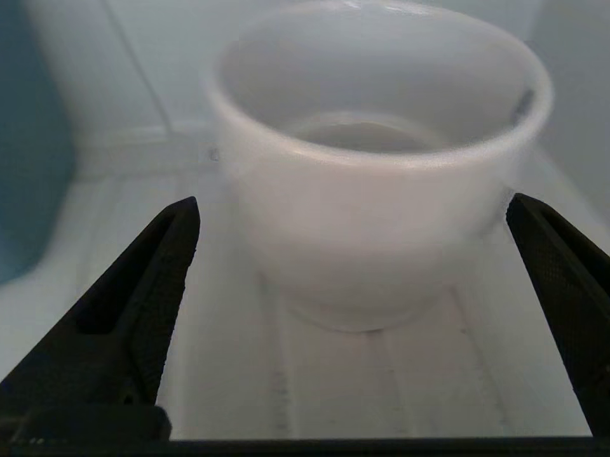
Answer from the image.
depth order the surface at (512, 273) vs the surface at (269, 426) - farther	surface at (512, 273)
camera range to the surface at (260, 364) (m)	0.13
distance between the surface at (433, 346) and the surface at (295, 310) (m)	0.05
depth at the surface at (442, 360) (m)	0.12
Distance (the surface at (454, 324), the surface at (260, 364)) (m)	0.06
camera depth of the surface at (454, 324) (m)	0.13
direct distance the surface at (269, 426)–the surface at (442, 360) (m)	0.06
